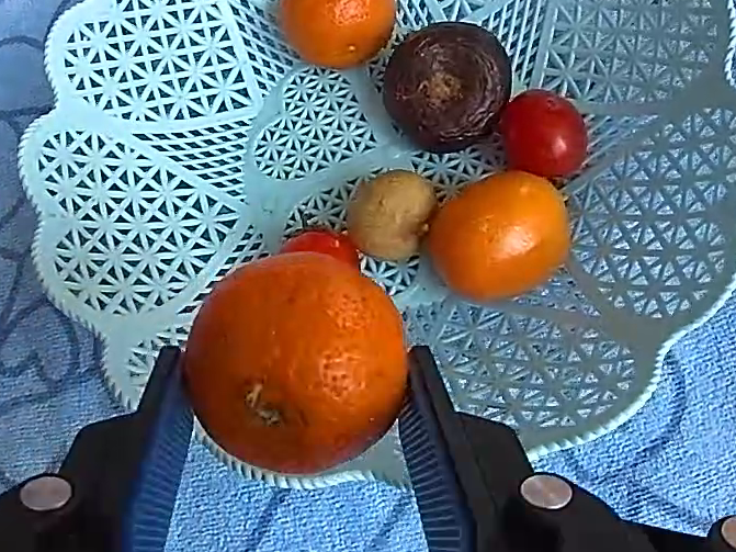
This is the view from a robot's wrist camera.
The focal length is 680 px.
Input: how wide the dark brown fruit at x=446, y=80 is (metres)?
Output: 0.040 m
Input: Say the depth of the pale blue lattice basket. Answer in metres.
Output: 0.236 m
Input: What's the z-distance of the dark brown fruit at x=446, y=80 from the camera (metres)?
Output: 0.201 m
